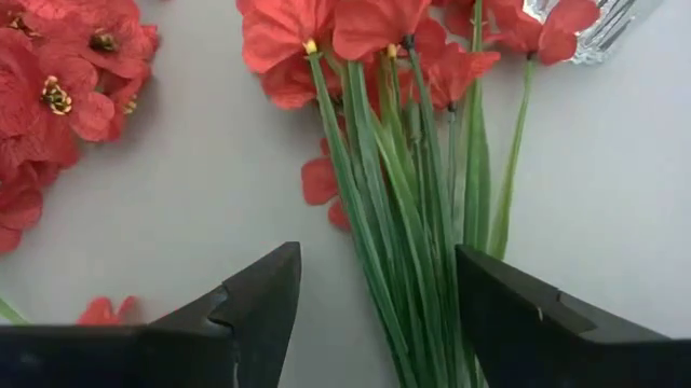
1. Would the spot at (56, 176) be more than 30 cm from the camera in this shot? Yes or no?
no
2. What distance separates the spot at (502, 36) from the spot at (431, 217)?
around 7.4 cm
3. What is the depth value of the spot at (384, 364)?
around 11.5 cm
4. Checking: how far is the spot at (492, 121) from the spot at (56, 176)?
around 17.7 cm
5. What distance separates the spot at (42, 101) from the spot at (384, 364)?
around 14.3 cm
